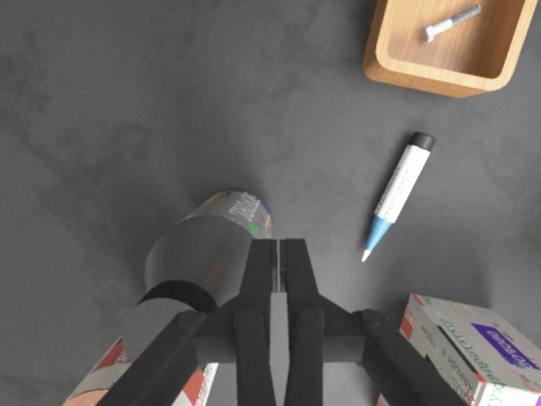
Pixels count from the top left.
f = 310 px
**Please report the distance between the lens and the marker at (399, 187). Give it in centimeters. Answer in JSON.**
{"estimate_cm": 21.7}

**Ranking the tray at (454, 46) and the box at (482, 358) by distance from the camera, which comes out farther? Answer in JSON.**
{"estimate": "tray"}

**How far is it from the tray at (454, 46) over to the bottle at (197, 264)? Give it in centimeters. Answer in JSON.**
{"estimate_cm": 21.8}

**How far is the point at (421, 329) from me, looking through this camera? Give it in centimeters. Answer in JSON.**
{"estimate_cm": 22.2}

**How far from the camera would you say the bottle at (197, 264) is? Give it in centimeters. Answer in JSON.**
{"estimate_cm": 12.2}

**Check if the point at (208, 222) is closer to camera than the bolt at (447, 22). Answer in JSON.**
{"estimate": true}

